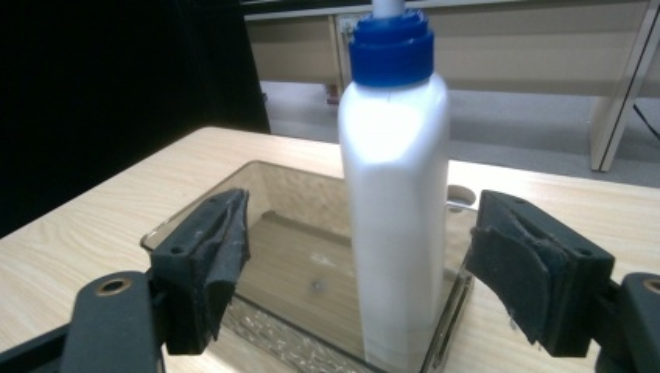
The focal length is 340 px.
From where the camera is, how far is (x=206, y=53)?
58.08 inches

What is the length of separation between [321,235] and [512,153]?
165.5 centimetres

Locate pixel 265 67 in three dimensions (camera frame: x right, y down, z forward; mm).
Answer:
(-384, -714, 2027)

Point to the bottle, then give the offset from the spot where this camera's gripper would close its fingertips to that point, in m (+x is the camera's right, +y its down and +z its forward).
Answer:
(397, 226), offset (0.019, 0.010, 0.028)

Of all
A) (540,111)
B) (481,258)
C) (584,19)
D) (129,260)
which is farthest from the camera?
(540,111)

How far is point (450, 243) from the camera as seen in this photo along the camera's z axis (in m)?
0.30

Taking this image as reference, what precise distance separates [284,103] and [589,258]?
9.126ft

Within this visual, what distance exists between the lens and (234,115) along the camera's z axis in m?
1.63

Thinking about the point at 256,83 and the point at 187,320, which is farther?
the point at 256,83

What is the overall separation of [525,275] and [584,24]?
1.57 metres

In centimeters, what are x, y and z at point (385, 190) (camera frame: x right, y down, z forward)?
(2.2, 0.2, 13.1)

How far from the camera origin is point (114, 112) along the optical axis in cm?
128.3

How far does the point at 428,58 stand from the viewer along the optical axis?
13.6 cm

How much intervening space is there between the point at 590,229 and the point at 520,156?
5.028ft

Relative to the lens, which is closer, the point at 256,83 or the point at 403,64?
the point at 403,64

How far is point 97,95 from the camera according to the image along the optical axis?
4.003 feet

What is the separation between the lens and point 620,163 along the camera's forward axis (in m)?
1.50

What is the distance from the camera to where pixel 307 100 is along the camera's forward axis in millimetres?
2685
